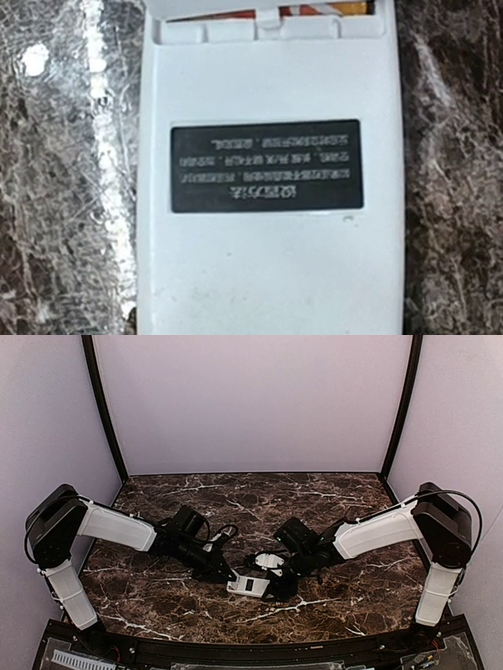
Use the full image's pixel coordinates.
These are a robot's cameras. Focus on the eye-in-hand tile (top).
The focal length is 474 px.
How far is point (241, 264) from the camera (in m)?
0.09
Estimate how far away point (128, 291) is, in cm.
10.7
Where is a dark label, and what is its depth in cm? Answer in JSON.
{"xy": [264, 167], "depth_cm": 8.9}
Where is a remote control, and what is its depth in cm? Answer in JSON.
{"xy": [268, 318], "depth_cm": 8.4}
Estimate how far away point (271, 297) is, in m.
0.09
